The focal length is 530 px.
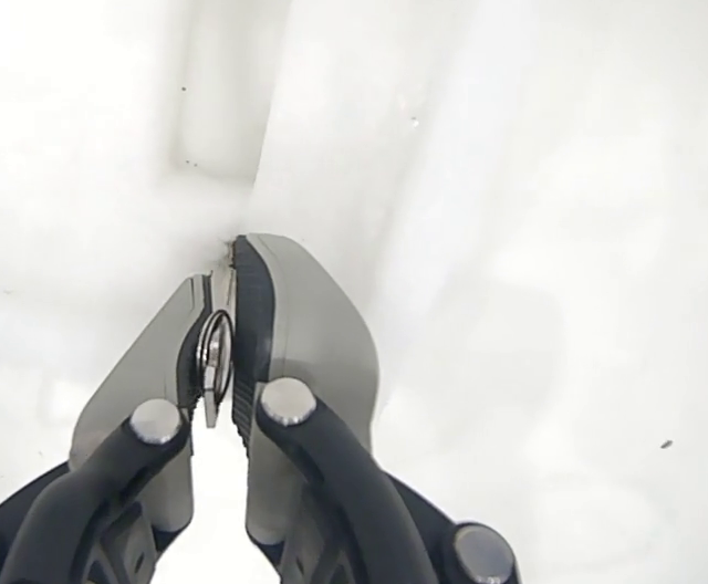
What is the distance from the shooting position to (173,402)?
3.57 inches

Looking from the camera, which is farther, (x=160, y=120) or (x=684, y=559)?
(x=684, y=559)

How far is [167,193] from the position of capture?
5.97 inches

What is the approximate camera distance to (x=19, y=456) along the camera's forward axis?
20.3 cm

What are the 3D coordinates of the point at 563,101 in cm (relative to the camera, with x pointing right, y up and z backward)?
(5.4, 5.0, -14.8)

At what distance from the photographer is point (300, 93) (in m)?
0.142

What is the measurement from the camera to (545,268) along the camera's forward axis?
0.172 meters

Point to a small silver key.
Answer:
[214, 352]

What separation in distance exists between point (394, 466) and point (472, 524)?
0.439 ft

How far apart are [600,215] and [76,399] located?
0.188m

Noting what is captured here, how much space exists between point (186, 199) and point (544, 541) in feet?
0.638

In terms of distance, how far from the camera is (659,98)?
149mm

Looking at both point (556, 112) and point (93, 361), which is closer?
point (556, 112)

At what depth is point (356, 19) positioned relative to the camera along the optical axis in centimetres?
13.4

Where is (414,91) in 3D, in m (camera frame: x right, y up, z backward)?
(0.015, 0.053, -0.144)

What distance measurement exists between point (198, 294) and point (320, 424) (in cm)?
4.8

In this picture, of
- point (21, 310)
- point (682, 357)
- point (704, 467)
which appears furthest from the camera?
point (704, 467)

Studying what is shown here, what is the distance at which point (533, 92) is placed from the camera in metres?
0.147
